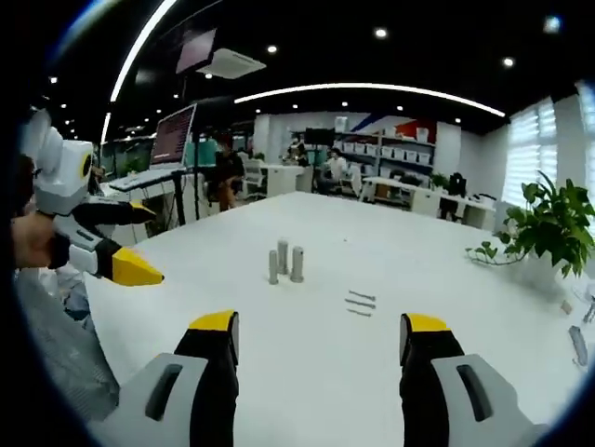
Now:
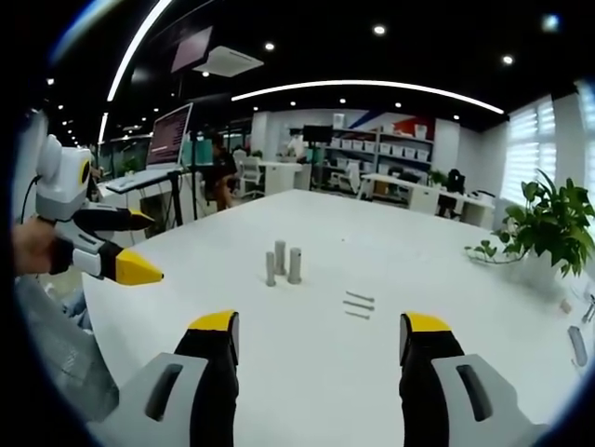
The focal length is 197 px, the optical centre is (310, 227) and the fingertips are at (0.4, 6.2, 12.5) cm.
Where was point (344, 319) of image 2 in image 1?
[346, 319]
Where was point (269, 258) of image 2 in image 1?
[272, 257]
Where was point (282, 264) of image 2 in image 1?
[284, 262]
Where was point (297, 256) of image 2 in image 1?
[299, 255]
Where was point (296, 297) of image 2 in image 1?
[298, 296]
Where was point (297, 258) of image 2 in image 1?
[300, 256]
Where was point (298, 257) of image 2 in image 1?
[300, 256]
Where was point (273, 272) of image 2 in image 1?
[276, 271]
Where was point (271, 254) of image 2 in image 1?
[274, 253]
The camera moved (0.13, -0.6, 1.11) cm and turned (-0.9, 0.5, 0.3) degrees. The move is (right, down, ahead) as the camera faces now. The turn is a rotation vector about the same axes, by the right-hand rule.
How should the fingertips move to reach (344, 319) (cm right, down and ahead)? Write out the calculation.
Match in image 1: (346, 319)
Lens distortion: small
Corrected for the turn = (346, 319) rotated by (0.9, -0.5, -0.3) degrees = (344, 315)
Parallax in y = 315 - 319 = -4 px, too small to triangulate
Depth ≈ 27.0 cm
Right of the camera ≈ 5.2 cm
Down from the camera ≈ 13.9 cm
From the fingertips = (right, down, depth) - fingertips = (5.2, 13.9, 27.0) - (0.4, 6.2, 12.5) = (4.8, 7.7, 14.5) cm
If I closed now, would that point be between the fingertips? no
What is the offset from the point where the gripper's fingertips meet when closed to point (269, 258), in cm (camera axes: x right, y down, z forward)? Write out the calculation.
Match in image 1: (272, 257)
Lens distortion: small
Corrected for the turn = (272, 257) rotated by (0.9, -0.5, -0.3) degrees = (270, 254)
Parallax in y = 254 - 258 = -4 px, too small to triangulate
Depth ≈ 33.3 cm
Right of the camera ≈ -7.1 cm
Down from the camera ≈ 5.4 cm
From the fingertips = (right, down, depth) - fingertips = (-7.1, 5.4, 33.3) - (0.4, 6.2, 12.5) = (-7.5, -0.8, 20.8) cm
If I closed now, would that point be between the fingertips? no
